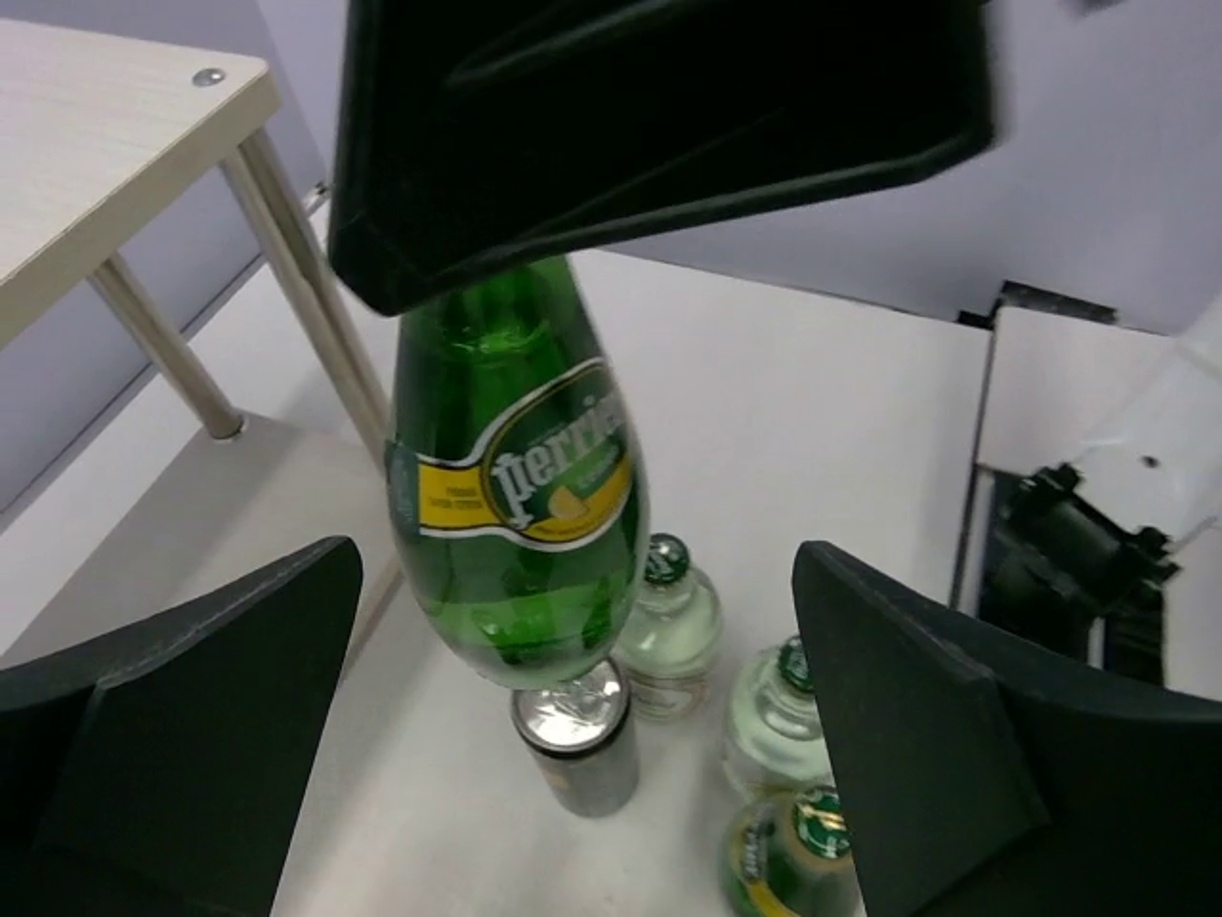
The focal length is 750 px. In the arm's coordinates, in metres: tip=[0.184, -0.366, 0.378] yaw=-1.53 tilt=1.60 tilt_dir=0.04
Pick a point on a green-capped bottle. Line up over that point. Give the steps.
Green-capped bottle: pixel (520, 505)
Where the gripper would land: (575, 554)
Offset right in the picture ~ -0.010 m
Offset up in the picture ~ 0.004 m
Picture right, in the arm's axes = (cos(yaw), sin(yaw)) = (cos(-1.53), sin(-1.53)) = (0.041, -0.999)
Picture up, in the arm's axes = (-sin(yaw), cos(yaw)) = (0.999, 0.041)
Move = offset right * picture right + offset up * picture up = -0.010 * (0.041, -0.999) + 0.004 * (0.999, 0.041) = (0.004, 0.010) m
Target = tip + move = (0.184, -0.366) + (0.004, 0.010) = (0.188, -0.356) m
Distance to move = sqrt(0.004**2 + 0.010**2) = 0.011 m
Lined up already (within 0.02 m)? 0.011 < 0.02, so yes
